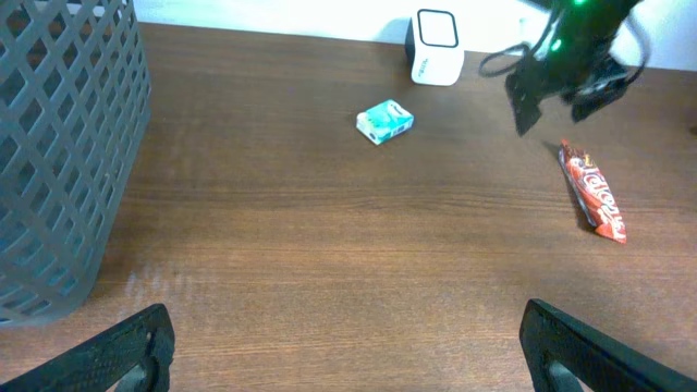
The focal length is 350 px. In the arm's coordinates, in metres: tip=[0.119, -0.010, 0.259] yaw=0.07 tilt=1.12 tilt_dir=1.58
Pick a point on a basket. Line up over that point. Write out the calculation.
Basket: at (73, 65)
Going straight down, the gripper lands: below the image
Error right in the image ≈ -0.209 m
Error up in the image ≈ 0.217 m
Image right, in the arm's axes = (cos(yaw), sin(yaw)) = (cos(0.07), sin(0.07)) = (0.998, 0.070)
Image up, in the arm's axes = (-sin(yaw), cos(yaw)) = (-0.070, 0.998)
Move = error right · image right + error up · image up = -0.209 · (0.998, 0.070) + 0.217 · (-0.070, 0.998) = (-0.224, 0.202) m
Target = tip + move = (0.119, -0.010) + (-0.224, 0.202) = (-0.105, 0.192) m
Distance to move = √((-0.224)² + 0.202²) = 0.302 m
Lined up before the move (within 0.02 m)? 0.302 ≥ 0.02, so no
